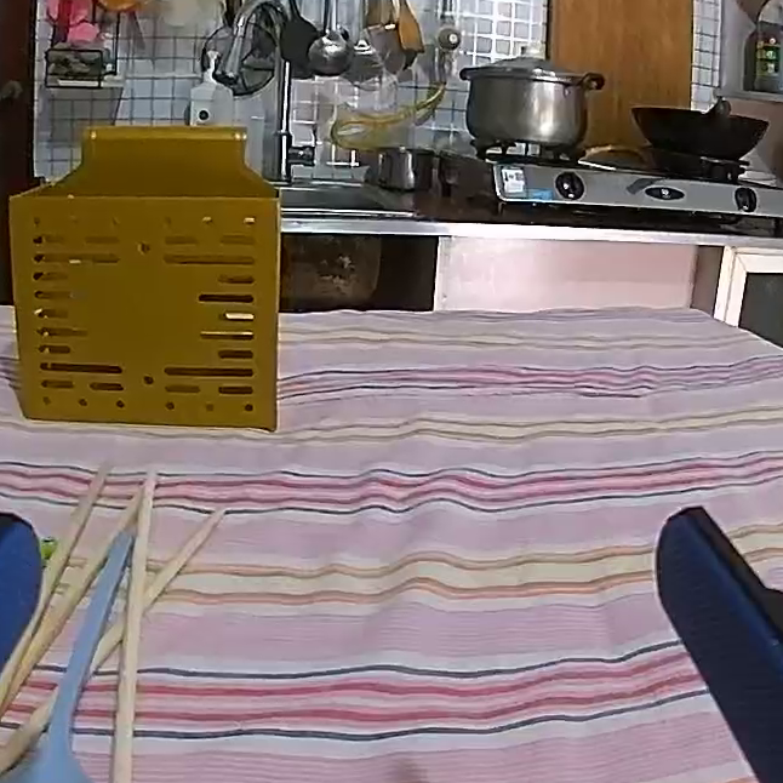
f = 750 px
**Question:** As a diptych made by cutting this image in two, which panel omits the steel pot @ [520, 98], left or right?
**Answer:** left

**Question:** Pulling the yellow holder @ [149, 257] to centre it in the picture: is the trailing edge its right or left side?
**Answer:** left

